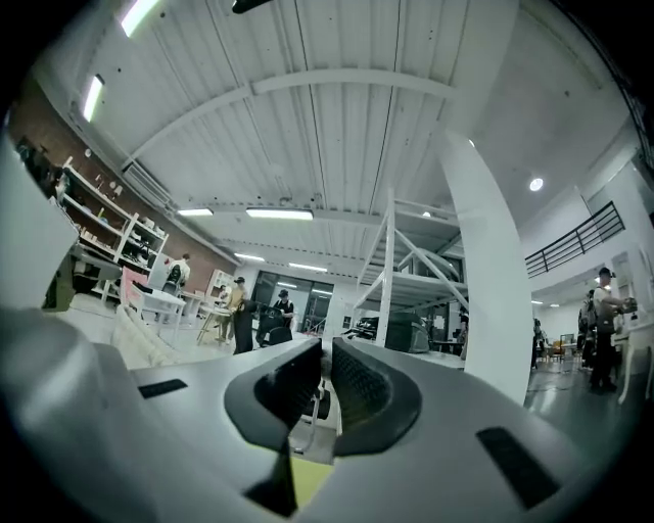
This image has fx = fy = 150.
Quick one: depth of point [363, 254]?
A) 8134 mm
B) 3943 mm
B)
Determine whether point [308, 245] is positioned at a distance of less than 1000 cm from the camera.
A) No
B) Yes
B)
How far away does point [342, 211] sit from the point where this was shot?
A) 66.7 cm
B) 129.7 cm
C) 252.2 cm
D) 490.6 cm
C)
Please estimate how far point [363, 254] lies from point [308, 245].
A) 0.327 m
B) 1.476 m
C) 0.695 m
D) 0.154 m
B)
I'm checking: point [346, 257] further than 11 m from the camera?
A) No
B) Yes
A)
